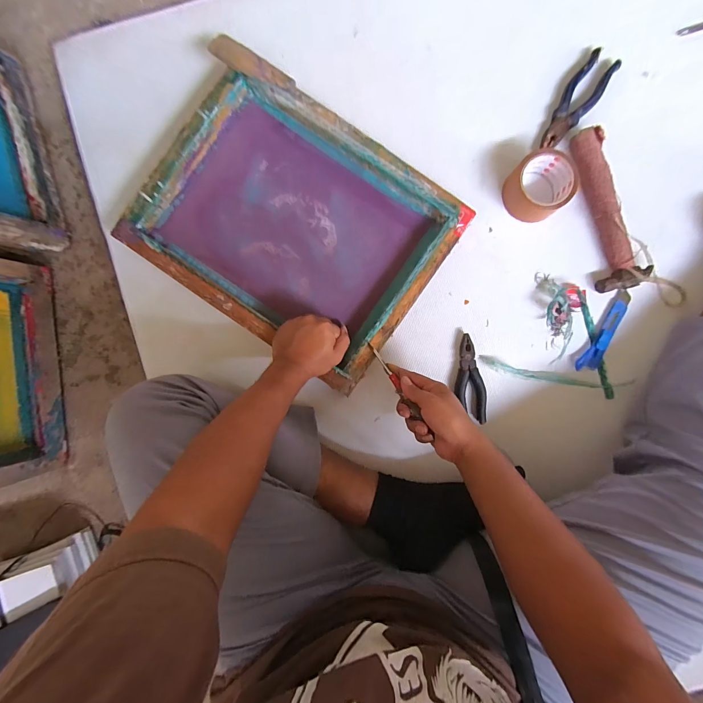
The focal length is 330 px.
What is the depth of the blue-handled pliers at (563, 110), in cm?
55.0
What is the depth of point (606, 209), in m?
0.52
